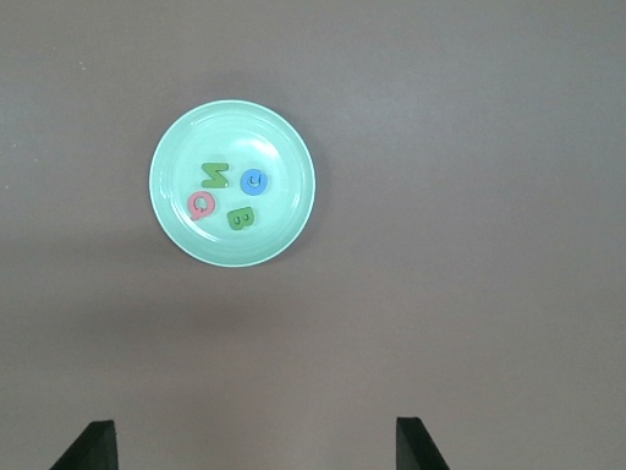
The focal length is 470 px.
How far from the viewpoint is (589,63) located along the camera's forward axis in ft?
1.93

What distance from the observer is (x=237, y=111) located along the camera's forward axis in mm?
565

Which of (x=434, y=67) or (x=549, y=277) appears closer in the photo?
(x=434, y=67)

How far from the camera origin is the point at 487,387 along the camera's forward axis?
643 mm

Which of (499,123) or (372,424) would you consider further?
(372,424)

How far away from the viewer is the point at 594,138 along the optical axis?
23.70 inches

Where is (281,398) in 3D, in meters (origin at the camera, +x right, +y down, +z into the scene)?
(-0.042, 0.221, 0.631)

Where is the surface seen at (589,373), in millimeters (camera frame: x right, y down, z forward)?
(373, 188, 647)

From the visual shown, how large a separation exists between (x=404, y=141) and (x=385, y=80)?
0.249 ft

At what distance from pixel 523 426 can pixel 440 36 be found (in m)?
0.52

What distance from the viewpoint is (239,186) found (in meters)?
0.59

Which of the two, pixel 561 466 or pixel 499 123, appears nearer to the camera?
pixel 499 123

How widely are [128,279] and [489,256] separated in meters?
0.47

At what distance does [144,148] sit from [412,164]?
1.086 feet

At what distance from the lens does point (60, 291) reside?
595mm

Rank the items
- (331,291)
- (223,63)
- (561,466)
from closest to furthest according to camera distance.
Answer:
(223,63) → (331,291) → (561,466)

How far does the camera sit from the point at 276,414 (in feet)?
2.08

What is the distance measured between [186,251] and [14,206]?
0.23 m

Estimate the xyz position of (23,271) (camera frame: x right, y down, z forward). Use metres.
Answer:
(-0.375, 0.047, 0.590)

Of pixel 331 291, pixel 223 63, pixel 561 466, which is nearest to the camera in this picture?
pixel 223 63

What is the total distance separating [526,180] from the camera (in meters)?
0.60

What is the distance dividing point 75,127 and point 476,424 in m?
0.65

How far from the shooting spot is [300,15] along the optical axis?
0.56m
